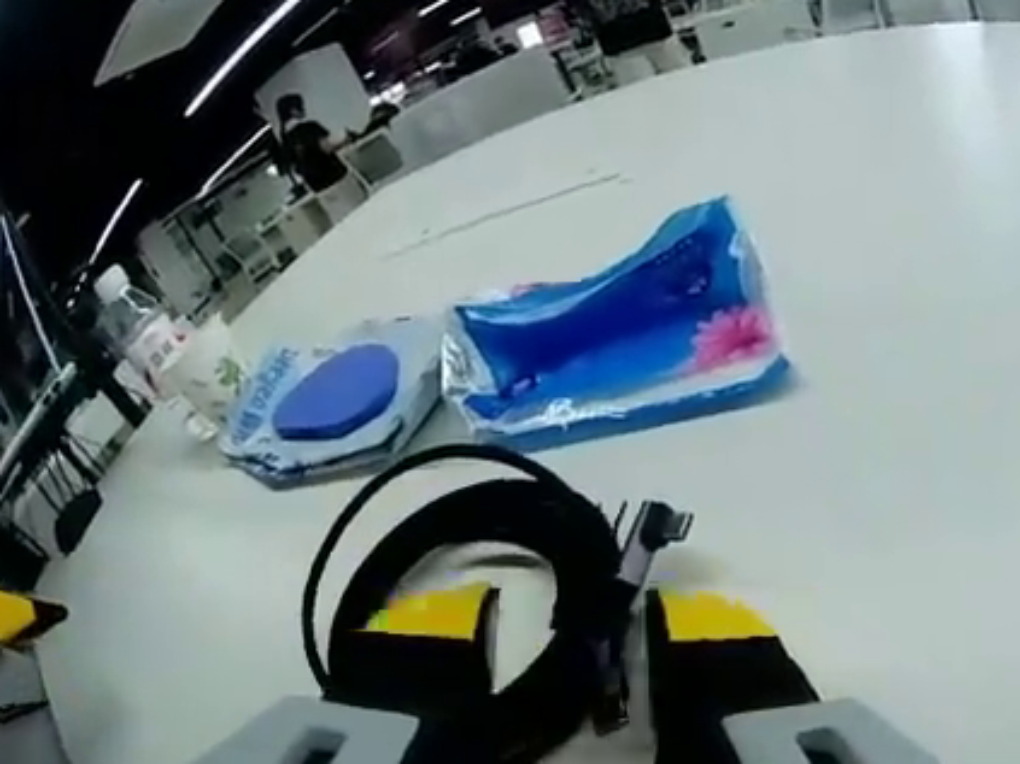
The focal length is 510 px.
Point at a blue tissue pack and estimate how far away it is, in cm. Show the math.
Location: (616, 331)
Edges: (461, 414), (764, 283)
Size in pixels = sqrt((764 - 461)**2 + (414 - 283)**2) = 330 px
True size ~ 13.4 cm
Distance from the camera = focal length * true size / size in pixels = 510 * 13.4 / 330 = 20.7 cm
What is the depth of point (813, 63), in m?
0.54
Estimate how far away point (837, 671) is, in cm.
8.8
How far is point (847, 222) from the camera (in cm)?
22.3
